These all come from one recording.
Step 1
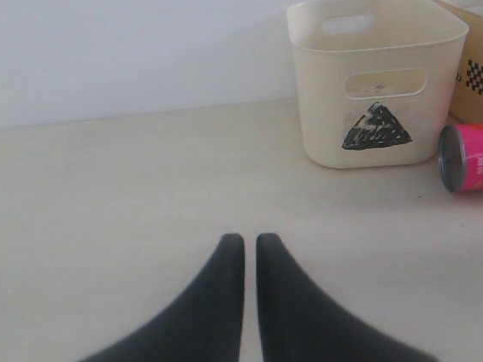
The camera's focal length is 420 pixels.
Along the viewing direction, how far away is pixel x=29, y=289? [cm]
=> 38
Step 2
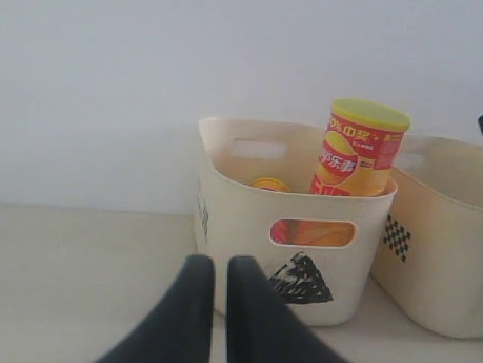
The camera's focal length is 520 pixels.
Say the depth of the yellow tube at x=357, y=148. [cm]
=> 32
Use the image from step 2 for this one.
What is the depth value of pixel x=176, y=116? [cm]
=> 64
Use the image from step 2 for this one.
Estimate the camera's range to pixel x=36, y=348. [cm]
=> 42
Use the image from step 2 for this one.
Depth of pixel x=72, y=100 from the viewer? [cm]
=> 61
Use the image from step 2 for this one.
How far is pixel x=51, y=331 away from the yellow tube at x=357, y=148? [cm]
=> 30
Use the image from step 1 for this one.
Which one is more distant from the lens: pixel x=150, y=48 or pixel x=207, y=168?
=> pixel x=150, y=48
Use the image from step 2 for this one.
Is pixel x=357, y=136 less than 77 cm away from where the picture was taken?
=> yes
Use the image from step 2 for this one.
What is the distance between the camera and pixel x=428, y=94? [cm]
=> 68
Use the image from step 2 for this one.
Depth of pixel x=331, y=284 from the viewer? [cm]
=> 47
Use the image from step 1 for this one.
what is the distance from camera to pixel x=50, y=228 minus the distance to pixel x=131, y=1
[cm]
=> -13
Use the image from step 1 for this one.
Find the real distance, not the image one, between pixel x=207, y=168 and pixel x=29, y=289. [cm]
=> 22
